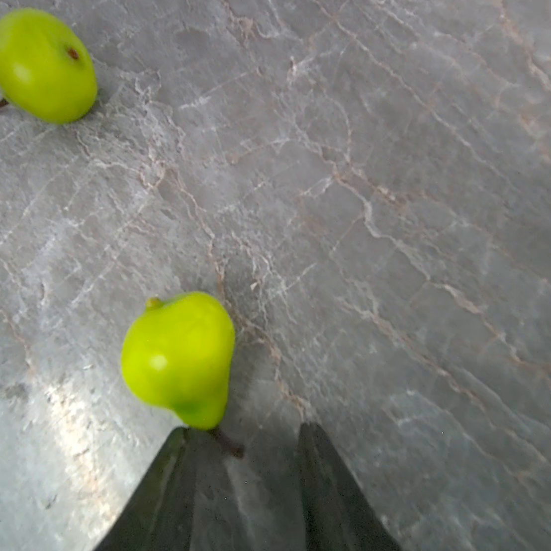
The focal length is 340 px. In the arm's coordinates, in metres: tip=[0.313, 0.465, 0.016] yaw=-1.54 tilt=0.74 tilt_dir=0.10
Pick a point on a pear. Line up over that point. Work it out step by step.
Pear: at (180, 338)
Spot straight below the gripper: (241, 437)
Gap right in the picture: about -0.013 m
Gap up in the picture: about 0.025 m
Picture right, in the arm's axes = (cos(yaw), sin(yaw)) = (cos(-1.54), sin(-1.54)) = (0.031, -1.000)
Picture up, in the arm's axes = (-sin(yaw), cos(yaw)) = (1.000, 0.031)
Move = gap right * picture right + gap up * picture up = -0.013 * (0.031, -1.000) + 0.025 * (1.000, 0.031) = (0.025, 0.014) m
New position = tip + move = (0.313, 0.465) + (0.025, 0.014) = (0.338, 0.479) m
Length of the move = sqrt(0.025^2 + 0.014^2) = 0.029 m
Lined up before moving (within 0.02 m)? 0.029 >= 0.02, so no
